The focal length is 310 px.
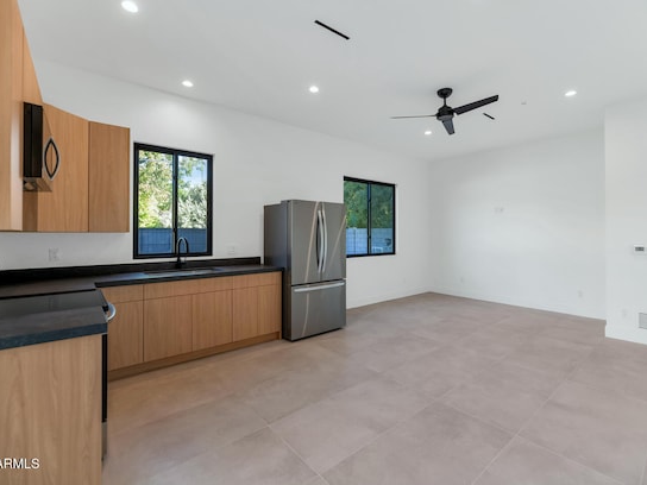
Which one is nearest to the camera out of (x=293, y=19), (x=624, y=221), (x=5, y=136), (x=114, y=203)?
(x=5, y=136)

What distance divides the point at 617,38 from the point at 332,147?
12.0ft

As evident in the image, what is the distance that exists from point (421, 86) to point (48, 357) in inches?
149

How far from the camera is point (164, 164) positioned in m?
3.83

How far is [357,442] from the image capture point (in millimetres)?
2015

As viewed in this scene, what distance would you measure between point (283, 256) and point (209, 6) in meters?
2.55

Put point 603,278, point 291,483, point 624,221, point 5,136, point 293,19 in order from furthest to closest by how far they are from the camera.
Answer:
point 603,278
point 624,221
point 293,19
point 291,483
point 5,136

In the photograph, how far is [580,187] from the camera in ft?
16.0

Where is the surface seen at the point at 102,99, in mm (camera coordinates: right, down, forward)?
(-2265, -1481, 3370)

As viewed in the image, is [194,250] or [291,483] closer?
[291,483]

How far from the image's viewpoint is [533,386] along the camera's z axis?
266 centimetres

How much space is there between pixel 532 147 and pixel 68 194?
6562mm

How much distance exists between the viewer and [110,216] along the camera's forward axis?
9.92ft

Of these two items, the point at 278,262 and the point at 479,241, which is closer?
the point at 278,262

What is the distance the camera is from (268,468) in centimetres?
181

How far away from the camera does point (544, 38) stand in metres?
2.57

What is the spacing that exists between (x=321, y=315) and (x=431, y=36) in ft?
10.7

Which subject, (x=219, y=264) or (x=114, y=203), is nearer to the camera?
(x=114, y=203)

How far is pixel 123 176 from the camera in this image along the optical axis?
308 cm

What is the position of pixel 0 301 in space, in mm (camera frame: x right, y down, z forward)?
(-1959, 358, 2022)

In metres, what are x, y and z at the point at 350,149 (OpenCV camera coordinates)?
(0.49, -1.67, 5.60)

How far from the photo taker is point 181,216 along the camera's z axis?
3.90 meters

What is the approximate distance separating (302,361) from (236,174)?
99.8 inches
